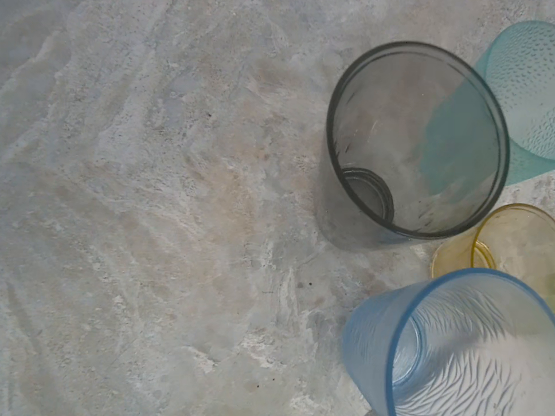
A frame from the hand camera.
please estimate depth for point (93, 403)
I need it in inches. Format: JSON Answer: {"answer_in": 10.5}
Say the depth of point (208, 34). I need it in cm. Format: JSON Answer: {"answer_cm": 32.3}
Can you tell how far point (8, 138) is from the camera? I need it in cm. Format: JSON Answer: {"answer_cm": 30.2}
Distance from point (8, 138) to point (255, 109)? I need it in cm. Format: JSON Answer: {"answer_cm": 16.2}
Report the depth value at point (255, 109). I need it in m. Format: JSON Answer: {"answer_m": 0.311}
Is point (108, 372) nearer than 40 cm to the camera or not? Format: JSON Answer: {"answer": true}
